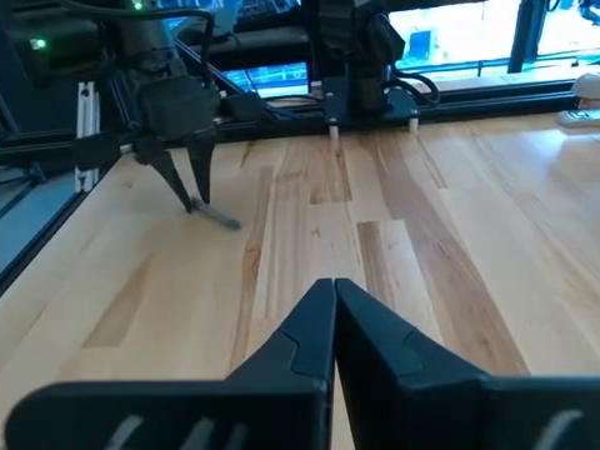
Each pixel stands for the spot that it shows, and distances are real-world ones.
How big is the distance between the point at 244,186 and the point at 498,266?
10.75 inches

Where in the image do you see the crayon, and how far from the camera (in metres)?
(219, 215), 0.408 metres

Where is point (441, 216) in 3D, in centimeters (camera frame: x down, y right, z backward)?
(-0.7, 13.1, -37.6)

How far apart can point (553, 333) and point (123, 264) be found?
0.341 metres

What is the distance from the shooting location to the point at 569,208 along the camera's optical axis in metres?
0.366

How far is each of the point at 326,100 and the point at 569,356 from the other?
44.7cm

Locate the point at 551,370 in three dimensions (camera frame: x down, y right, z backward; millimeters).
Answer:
(86, 149, -238)

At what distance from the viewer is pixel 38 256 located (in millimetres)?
387

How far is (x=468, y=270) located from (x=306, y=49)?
687 mm

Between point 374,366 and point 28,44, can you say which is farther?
point 28,44

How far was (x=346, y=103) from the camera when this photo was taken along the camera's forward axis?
573 mm

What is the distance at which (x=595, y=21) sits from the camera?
278.9 centimetres

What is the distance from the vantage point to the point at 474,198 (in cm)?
39.5

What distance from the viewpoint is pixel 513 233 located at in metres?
0.346

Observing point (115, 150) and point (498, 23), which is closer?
point (115, 150)

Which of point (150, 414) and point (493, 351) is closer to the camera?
point (150, 414)

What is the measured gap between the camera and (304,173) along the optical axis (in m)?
0.473

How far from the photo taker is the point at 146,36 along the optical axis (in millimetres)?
332
